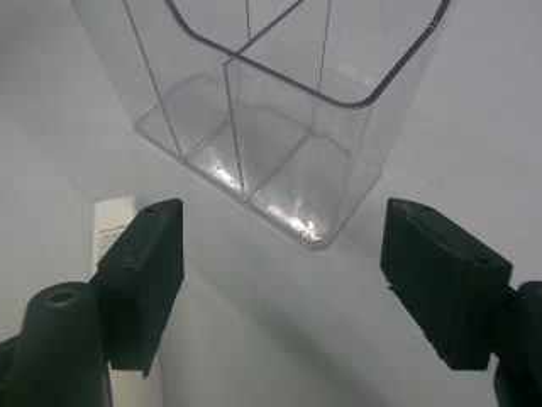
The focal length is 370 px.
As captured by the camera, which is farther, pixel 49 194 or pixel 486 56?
pixel 486 56

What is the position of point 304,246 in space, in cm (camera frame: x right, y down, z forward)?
(1.4, 1.9, 16.5)

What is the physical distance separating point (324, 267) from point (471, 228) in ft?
0.23

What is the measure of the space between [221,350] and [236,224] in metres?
0.06

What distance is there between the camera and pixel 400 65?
0.309 feet

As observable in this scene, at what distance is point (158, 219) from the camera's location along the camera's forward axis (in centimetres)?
8.6

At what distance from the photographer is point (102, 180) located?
0.18 m

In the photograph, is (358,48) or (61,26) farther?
(61,26)

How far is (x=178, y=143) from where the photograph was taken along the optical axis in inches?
6.78

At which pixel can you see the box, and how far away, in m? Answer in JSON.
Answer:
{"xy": [273, 109], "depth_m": 0.103}

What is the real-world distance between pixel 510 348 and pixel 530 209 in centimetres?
13.1

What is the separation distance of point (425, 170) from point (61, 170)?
0.19 meters

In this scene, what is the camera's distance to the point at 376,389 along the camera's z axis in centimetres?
13.6

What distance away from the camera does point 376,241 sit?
16.5 centimetres

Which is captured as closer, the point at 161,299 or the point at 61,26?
the point at 161,299

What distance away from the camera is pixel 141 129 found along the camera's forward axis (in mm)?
197

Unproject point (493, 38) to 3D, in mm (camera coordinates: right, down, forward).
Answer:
(136, -101, 231)

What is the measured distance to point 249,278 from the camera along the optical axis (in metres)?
0.16
